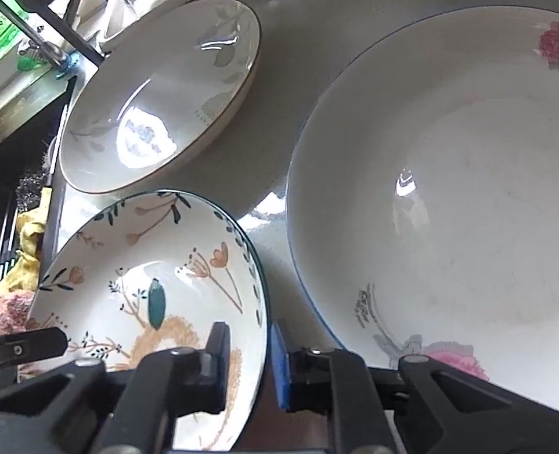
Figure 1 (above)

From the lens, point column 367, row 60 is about 0.228 m away.
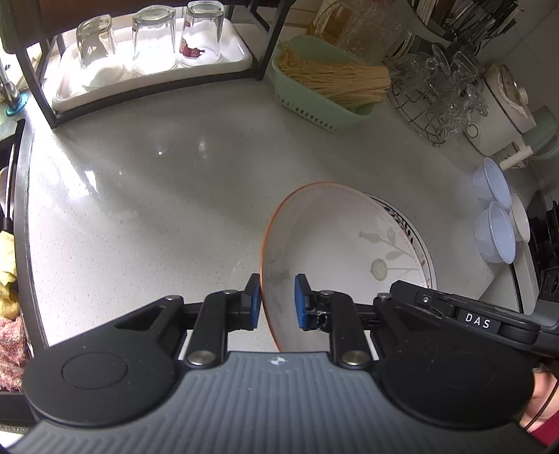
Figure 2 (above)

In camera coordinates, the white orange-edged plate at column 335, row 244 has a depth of 0.189 m.
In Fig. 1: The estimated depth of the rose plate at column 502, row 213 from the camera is 0.189 m.
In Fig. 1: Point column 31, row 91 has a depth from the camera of 0.517 m.
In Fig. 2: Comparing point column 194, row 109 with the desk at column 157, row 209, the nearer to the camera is the desk at column 157, row 209.
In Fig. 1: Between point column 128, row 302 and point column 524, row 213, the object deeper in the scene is point column 128, row 302.
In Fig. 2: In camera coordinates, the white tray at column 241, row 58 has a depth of 0.306 m.
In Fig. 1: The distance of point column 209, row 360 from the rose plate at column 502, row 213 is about 0.160 m.
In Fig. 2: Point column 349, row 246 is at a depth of 0.195 m.
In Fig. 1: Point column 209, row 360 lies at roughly 0.100 m from the camera.
